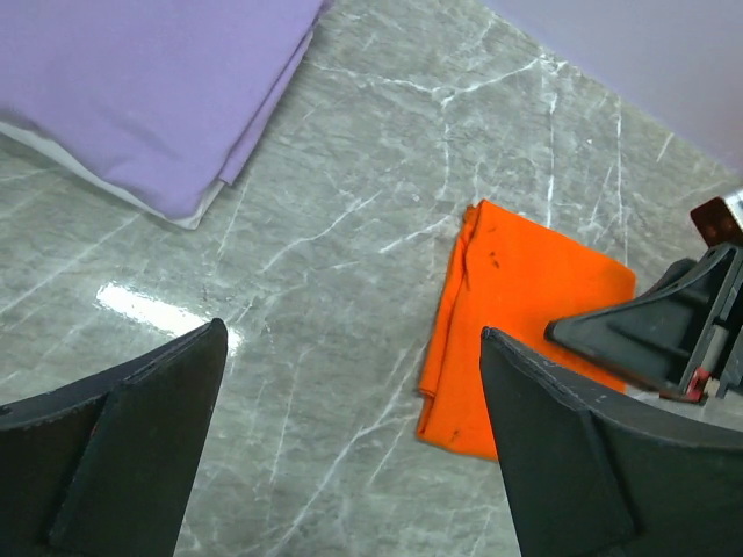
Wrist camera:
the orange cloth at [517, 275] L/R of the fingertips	right
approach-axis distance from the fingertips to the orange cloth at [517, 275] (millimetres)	181
